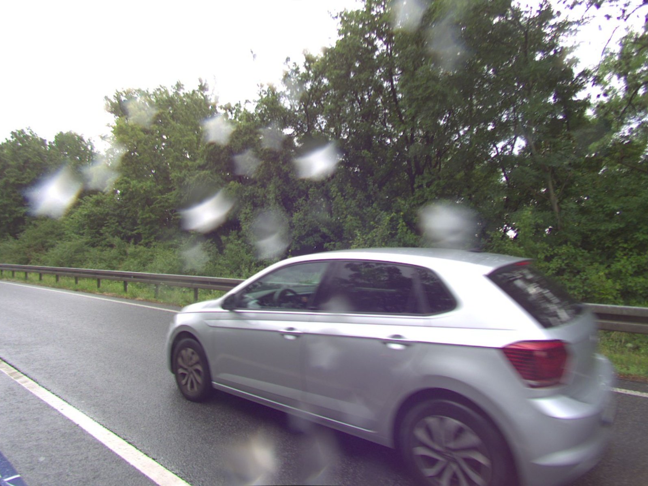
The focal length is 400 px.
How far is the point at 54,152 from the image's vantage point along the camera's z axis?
40.0 meters

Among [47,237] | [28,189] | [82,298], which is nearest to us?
[82,298]

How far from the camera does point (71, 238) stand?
2142 centimetres

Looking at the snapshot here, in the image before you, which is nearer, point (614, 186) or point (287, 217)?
point (614, 186)

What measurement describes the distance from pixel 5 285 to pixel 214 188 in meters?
10.0

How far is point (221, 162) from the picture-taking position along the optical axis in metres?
17.3

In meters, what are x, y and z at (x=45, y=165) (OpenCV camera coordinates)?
(-22.41, -6.05, 31.25)

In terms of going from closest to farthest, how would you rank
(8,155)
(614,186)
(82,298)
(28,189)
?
(614,186) < (82,298) < (28,189) < (8,155)

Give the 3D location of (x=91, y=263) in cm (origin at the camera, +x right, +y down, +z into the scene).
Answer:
(-1111, 93, 1869)

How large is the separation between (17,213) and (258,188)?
2528 centimetres

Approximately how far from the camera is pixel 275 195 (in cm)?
1242

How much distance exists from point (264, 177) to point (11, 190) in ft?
88.1

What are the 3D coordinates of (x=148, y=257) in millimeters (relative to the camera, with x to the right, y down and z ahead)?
(-7514, 590, 16821)

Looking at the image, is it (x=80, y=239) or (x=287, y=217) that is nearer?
(x=287, y=217)

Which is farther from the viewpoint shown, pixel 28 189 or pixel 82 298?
pixel 28 189

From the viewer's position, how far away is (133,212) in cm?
1969

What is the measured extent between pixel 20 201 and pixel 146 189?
20.3m

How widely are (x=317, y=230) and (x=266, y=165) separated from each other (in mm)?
3546

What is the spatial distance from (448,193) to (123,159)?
1710cm

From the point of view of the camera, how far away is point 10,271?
19965mm

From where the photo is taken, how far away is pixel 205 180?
1625 centimetres

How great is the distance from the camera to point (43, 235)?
23.7 metres

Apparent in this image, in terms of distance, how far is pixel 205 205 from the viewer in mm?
16439
